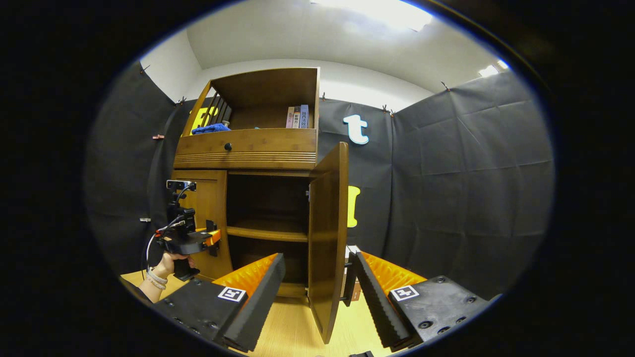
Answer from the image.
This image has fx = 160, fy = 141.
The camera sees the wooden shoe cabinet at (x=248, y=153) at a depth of 44.9 cm.
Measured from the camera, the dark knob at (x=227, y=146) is 43.1 cm away.
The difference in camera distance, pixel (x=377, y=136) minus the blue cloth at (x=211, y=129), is 63.0 cm.
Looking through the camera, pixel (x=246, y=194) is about 76.6 cm away.
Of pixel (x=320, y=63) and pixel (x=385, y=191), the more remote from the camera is pixel (x=320, y=63).
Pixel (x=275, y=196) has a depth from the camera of 79.0 cm.
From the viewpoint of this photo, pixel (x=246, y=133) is 46.4 cm away.
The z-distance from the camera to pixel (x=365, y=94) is 135.8 cm.
